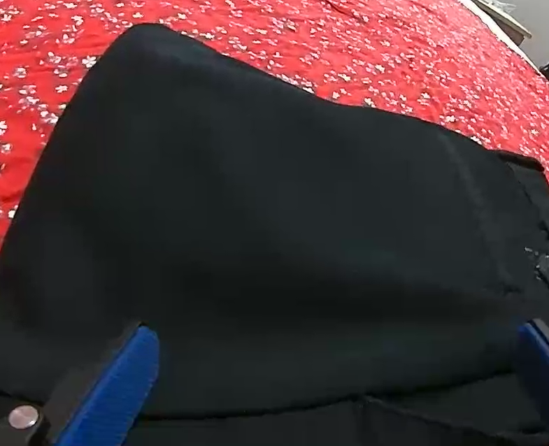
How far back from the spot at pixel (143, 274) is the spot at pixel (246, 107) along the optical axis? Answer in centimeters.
5.2
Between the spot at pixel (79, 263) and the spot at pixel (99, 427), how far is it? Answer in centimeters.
6.8
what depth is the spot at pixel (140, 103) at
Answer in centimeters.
17.6
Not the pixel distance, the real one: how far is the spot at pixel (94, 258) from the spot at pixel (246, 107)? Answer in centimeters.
9.6
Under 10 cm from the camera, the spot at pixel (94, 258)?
no
